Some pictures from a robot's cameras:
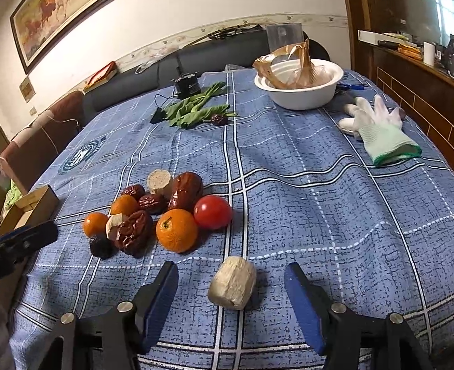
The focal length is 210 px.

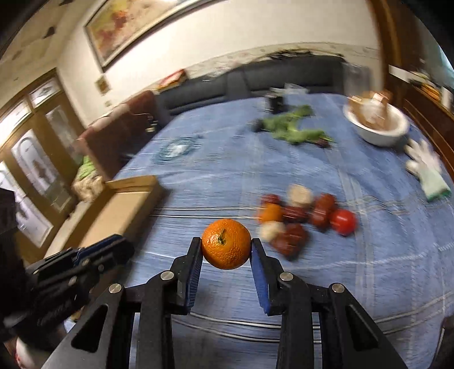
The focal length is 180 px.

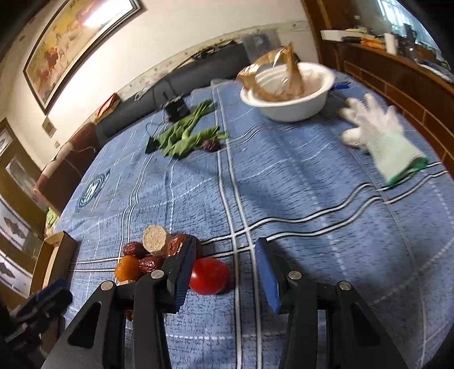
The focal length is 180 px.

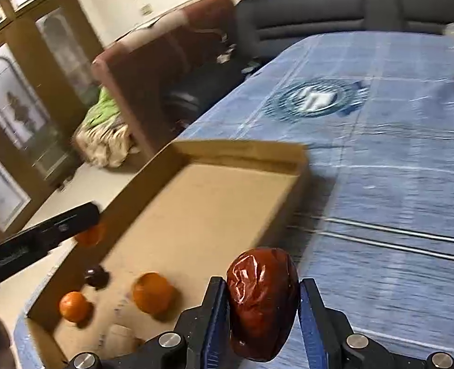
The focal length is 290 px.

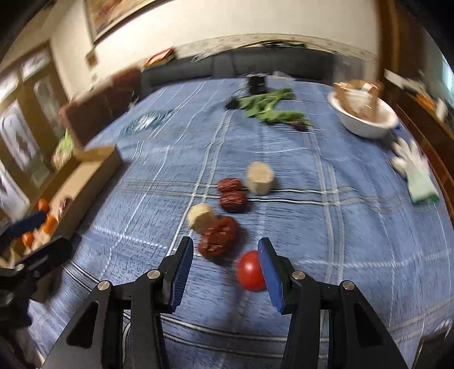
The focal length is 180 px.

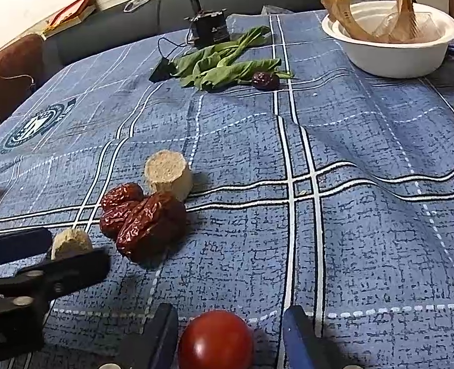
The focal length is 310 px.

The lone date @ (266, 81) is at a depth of 29 cm.
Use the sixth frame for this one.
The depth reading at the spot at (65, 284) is 12 cm.
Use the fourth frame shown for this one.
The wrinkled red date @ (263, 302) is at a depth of 10 cm.
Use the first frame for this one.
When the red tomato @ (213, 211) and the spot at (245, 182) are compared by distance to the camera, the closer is the red tomato @ (213, 211).
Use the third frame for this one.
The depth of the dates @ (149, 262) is 14 cm.
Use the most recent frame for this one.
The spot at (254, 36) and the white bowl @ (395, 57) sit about 23 cm from each other.
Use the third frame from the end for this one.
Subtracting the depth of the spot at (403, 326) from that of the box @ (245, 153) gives 17 cm.
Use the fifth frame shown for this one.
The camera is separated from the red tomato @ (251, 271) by 12 cm.
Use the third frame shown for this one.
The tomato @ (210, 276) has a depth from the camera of 11 cm.
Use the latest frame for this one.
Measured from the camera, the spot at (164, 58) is 38 cm away.
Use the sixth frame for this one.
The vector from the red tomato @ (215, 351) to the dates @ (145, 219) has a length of 9 cm.
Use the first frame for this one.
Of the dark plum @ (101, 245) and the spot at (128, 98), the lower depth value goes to the dark plum @ (101, 245).
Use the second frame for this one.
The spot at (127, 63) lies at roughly 148 cm from the camera.
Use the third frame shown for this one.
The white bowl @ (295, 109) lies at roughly 19 cm from the camera.
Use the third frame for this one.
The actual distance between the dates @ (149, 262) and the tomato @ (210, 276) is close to 7 cm.
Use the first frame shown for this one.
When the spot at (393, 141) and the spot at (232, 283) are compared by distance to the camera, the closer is the spot at (232, 283).
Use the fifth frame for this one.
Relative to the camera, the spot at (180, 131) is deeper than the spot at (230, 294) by 19 cm.
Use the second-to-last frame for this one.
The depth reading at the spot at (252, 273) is 12 cm.
